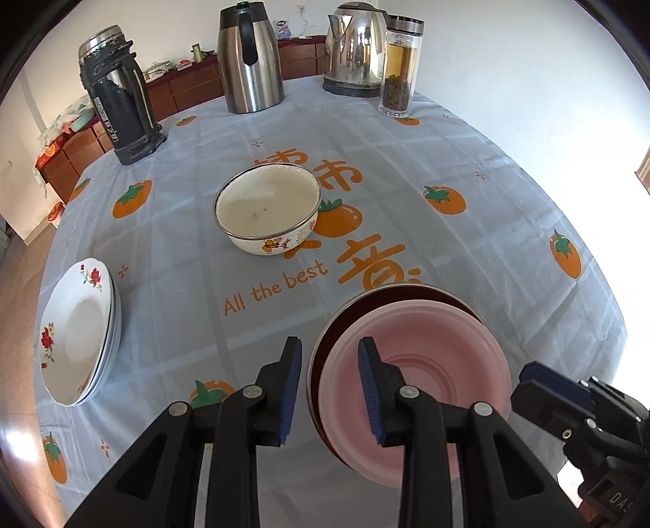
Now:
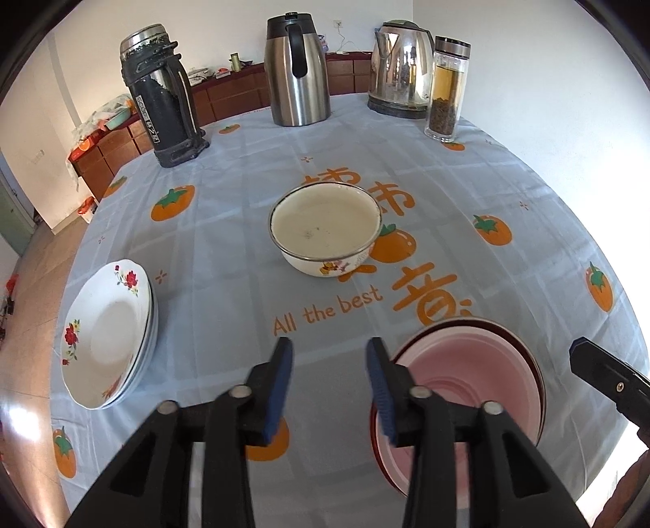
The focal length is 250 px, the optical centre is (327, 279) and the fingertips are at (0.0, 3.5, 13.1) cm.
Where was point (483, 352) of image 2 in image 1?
[439, 326]
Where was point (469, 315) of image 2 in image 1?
[416, 282]
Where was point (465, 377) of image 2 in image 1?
[426, 351]
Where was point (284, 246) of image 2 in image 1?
[228, 229]
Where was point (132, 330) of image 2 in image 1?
[99, 324]
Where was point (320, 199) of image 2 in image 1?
[263, 181]
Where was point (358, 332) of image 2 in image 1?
[304, 306]
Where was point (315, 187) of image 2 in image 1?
[258, 170]
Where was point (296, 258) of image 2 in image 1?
[239, 238]
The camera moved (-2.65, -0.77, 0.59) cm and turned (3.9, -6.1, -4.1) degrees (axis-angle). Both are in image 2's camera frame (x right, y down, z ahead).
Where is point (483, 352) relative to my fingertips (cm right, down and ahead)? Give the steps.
Match in image 1: (439, 326)
Lens distortion: too large to triangulate
Depth ~ 14.3 cm
Right of the camera ~ 10.7 cm
Down from the camera ~ 5.0 cm
Offset = (right, down, depth) - fingertips = (10.7, 5.0, 14.3) - (0.0, 3.5, 13.1) = (10.7, 1.5, 1.2) cm
Is that point where the fingertips would close? no
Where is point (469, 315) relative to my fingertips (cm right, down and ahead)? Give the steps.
Match in image 1: (416, 282)
Lens distortion: too large to triangulate
Depth ~ 21.1 cm
Right of the camera ~ 13.6 cm
Down from the camera ~ 3.5 cm
Offset = (right, down, depth) - fingertips = (13.6, 3.5, 21.1) - (0.0, 3.5, 13.1) = (13.6, 0.0, 8.0) cm
Is that point where the fingertips would close? no
